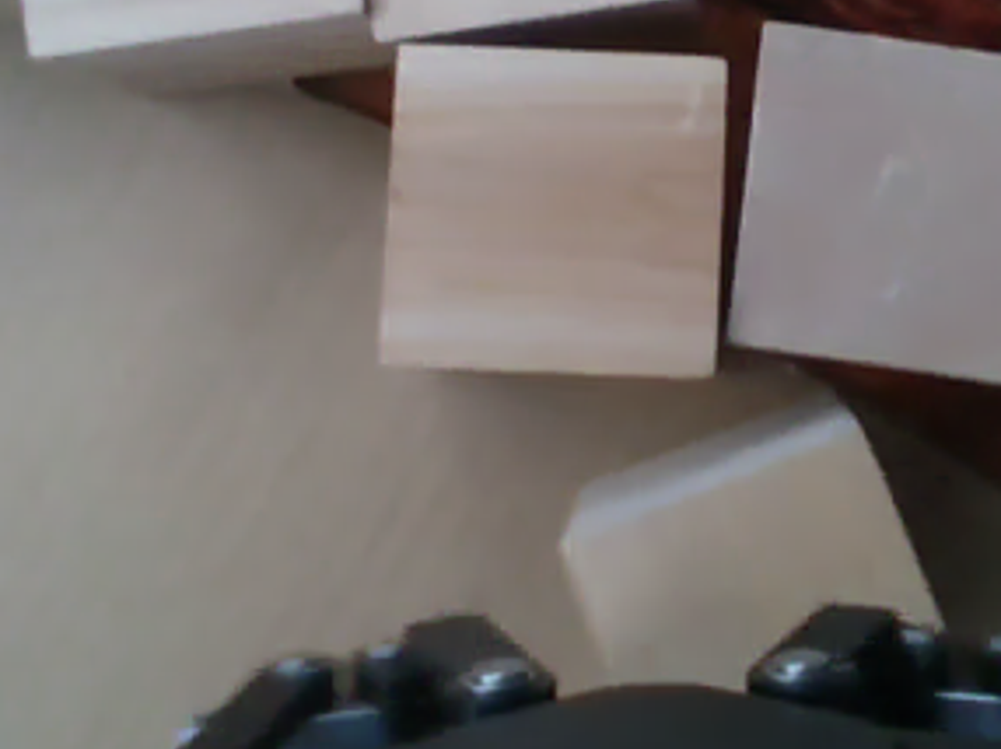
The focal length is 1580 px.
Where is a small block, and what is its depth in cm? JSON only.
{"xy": [915, 134], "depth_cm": 28.5}
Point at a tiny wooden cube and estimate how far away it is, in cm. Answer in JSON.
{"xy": [554, 145], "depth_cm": 28.6}
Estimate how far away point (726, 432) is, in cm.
34.3
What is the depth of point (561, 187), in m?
0.285
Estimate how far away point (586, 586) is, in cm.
28.6
